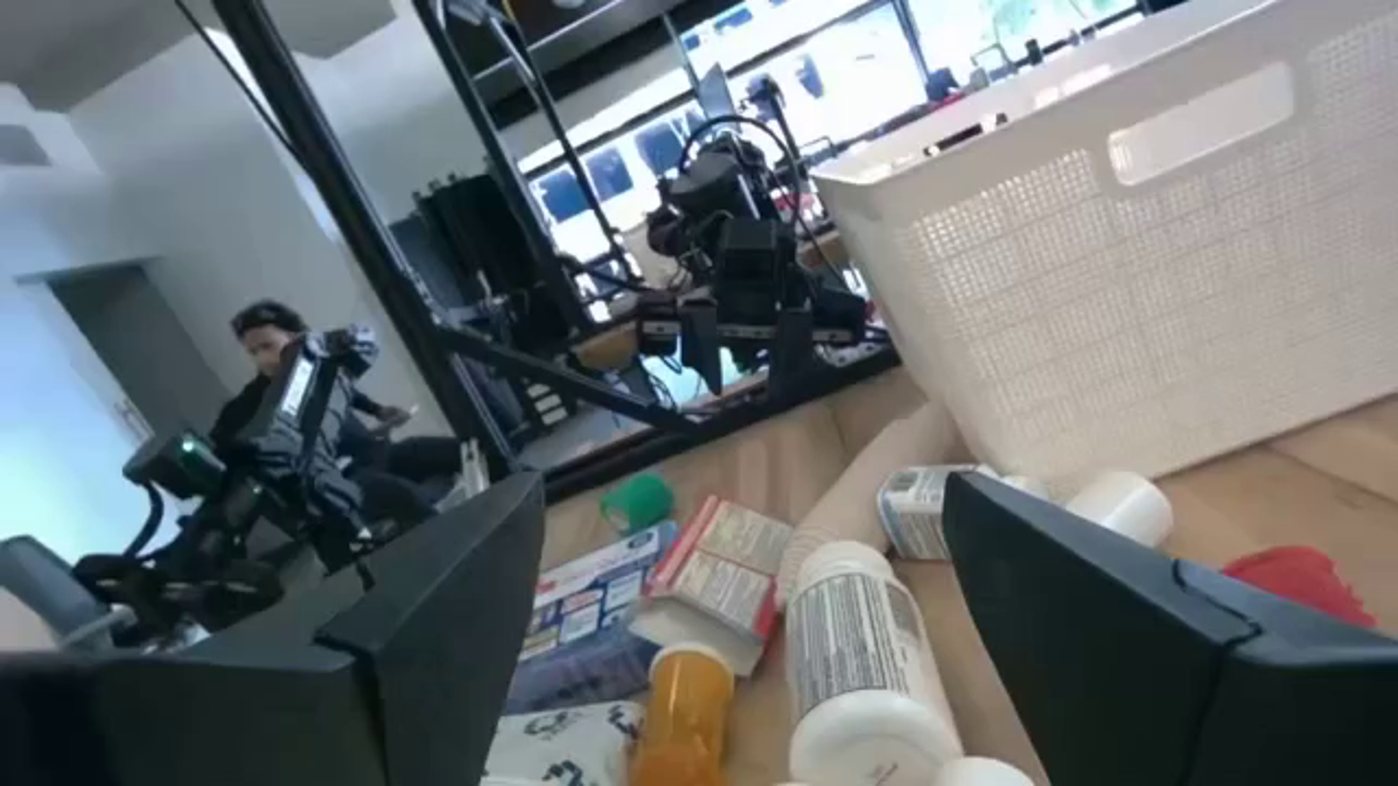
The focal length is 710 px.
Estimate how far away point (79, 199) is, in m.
3.749
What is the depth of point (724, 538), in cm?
47.1
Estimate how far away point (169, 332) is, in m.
3.987
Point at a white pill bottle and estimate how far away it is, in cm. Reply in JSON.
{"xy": [877, 739], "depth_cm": 24.2}
